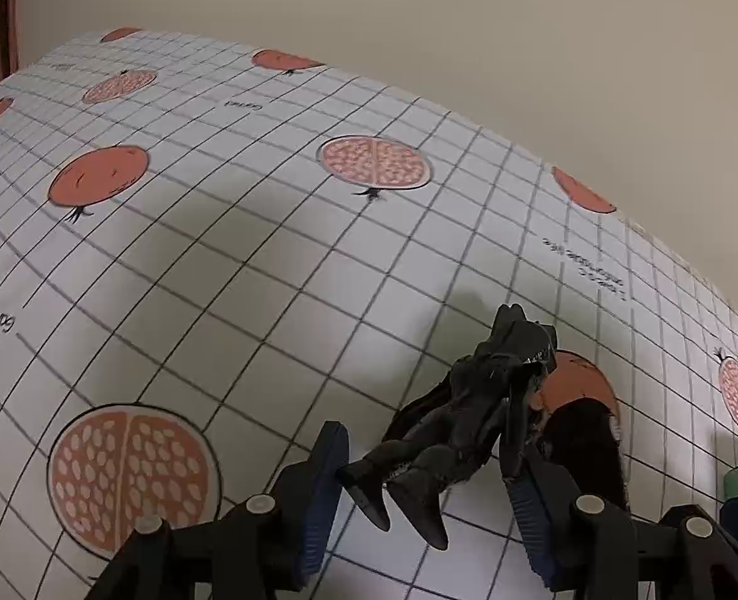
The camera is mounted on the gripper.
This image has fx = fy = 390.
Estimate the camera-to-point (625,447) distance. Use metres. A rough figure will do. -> 0.15 m
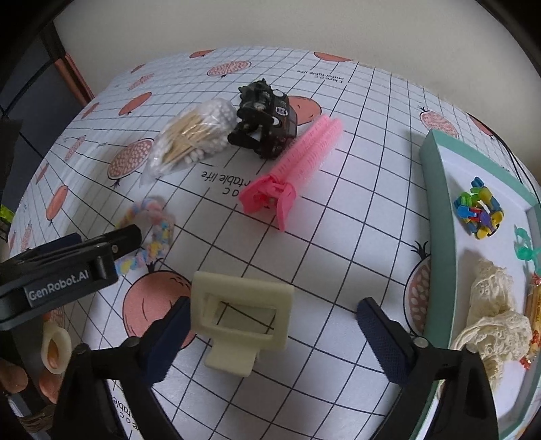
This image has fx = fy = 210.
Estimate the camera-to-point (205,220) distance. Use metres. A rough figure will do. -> 0.14 m
